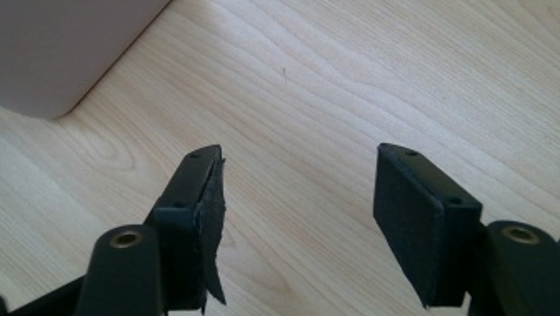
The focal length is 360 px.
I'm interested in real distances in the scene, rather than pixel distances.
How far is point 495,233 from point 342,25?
189mm

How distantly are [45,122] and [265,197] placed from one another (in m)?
0.147

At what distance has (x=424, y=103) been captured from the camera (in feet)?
0.720

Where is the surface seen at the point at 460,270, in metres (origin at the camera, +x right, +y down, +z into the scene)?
(0.037, 0.023, 0.075)

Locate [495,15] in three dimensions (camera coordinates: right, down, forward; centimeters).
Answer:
(13.6, -9.0, 22.8)

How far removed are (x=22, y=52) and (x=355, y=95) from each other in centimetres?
17.7

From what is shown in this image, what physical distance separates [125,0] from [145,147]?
0.277 feet

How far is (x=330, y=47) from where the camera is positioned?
0.227m

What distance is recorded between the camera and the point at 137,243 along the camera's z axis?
0.065 metres

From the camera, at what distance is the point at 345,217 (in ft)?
0.684

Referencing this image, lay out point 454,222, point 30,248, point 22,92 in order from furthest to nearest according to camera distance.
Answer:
point 30,248 → point 22,92 → point 454,222

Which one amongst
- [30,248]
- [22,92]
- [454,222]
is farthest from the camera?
[30,248]

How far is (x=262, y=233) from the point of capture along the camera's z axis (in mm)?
208

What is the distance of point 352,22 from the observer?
0.230m

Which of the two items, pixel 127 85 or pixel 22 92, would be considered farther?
pixel 127 85

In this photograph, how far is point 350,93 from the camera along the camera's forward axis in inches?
8.72

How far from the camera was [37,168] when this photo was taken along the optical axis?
21.7cm

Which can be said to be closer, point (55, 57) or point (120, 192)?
point (55, 57)

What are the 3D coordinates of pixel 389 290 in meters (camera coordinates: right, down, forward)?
(0.059, 0.072, 0.201)

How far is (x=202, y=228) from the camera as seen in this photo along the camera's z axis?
7.5cm

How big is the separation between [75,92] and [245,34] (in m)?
0.110

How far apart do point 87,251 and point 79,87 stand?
0.097m

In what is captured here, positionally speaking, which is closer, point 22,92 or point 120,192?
point 22,92
